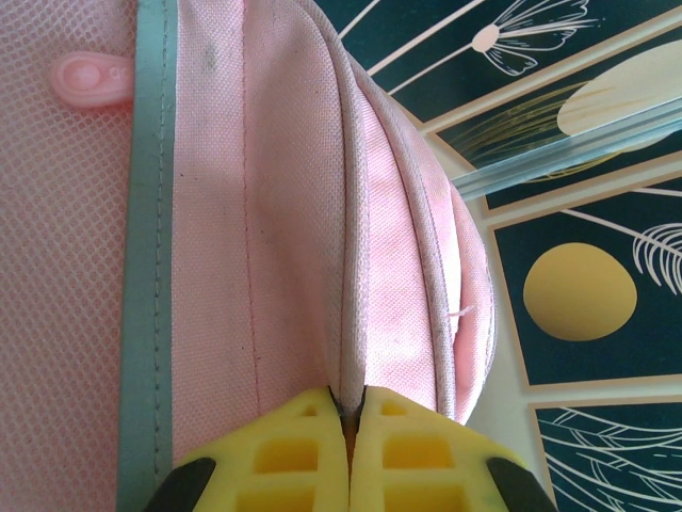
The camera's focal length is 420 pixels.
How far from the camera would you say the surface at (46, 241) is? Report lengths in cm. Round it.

8 cm

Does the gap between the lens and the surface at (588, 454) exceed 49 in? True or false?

false

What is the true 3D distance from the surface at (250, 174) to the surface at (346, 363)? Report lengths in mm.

52 mm

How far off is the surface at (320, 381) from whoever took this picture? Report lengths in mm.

88 mm

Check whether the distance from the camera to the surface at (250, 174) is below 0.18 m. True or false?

true

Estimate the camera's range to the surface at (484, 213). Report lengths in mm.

873 mm

